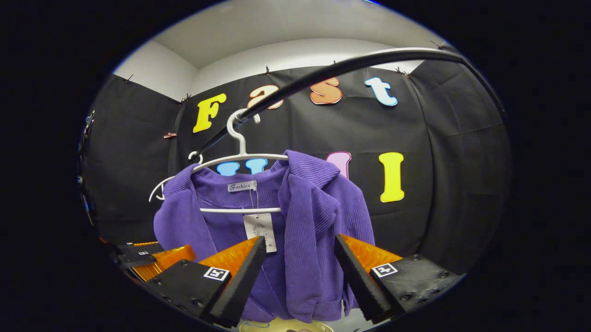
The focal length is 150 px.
- How far from the black rail at (332, 71) is point (170, 153), in inches? Return JSON.
- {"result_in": 48.5}
- Quick one: depth of point (290, 187), in inches? Return JSON.
- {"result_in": 8.0}
- what depth is point (252, 134) at
(in inches) Return JSON.
- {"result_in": 31.7}
- Where along the depth axis is the black rail at (332, 71), counting from the camera, in inches? Return JSON.
- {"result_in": 4.6}
- Need depth of point (397, 119) from the camera. (in inches) Return JSON.
- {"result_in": 27.3}
- Am I right that point (309, 196) is closer to the camera than point (170, 153), or not? Return JSON.
- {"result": true}
